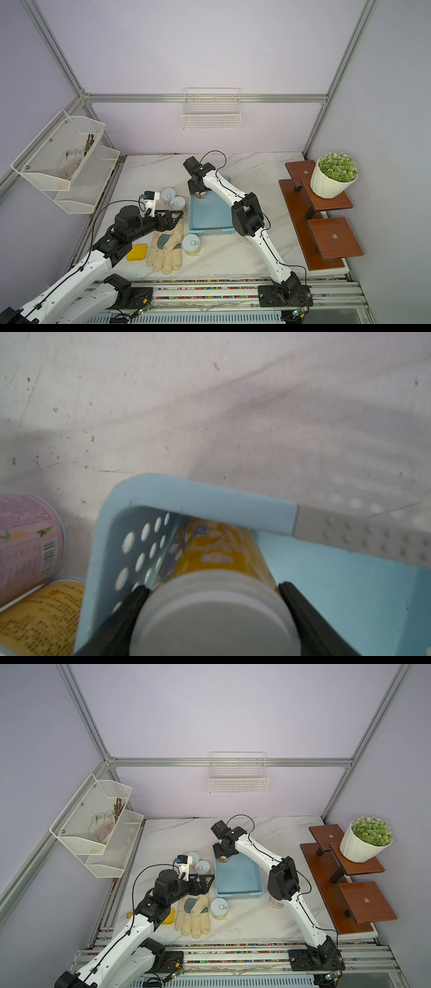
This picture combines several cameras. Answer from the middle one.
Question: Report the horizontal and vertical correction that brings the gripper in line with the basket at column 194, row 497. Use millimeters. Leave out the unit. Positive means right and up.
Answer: [-7, 58]

